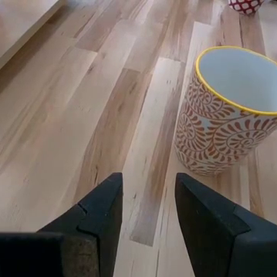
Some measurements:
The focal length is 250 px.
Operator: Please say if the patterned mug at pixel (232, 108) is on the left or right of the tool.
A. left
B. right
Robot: B.
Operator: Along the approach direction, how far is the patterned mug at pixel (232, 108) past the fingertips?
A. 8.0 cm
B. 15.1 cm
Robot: A.
